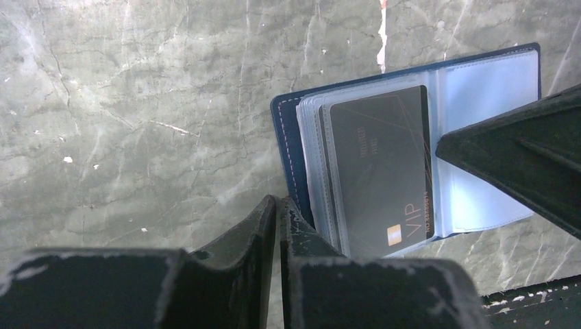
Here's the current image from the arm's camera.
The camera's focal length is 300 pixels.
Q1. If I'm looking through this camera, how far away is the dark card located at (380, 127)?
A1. 14.9 cm

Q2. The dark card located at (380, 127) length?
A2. 8.6 cm

